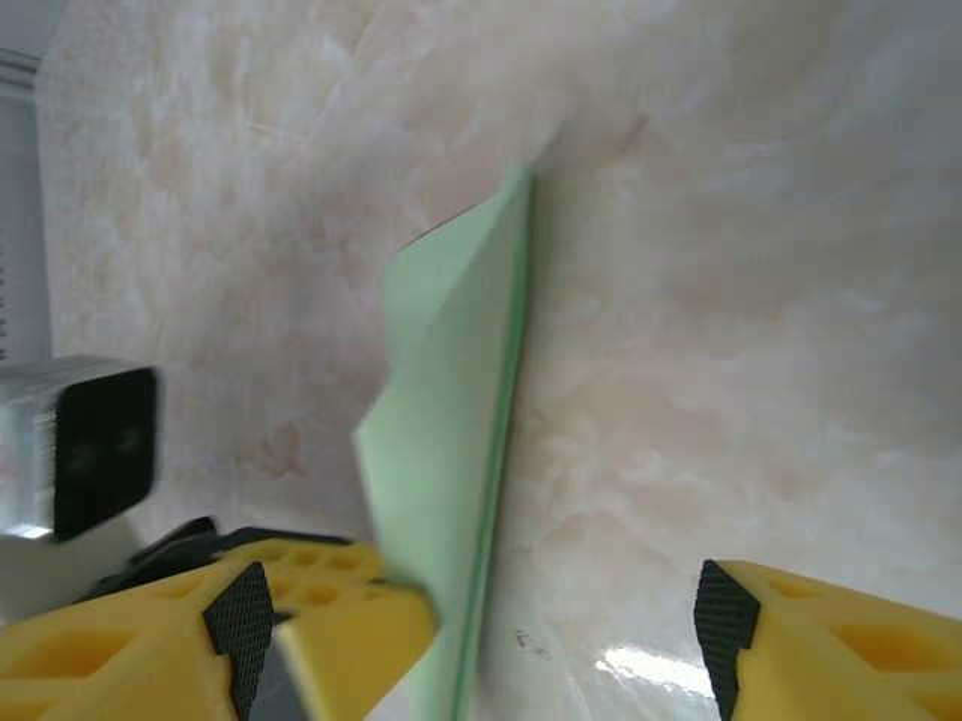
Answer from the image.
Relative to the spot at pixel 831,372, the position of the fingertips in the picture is lower.
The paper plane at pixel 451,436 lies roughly 74 millimeters from the fingertips.
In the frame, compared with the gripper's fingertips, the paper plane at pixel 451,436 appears higher.
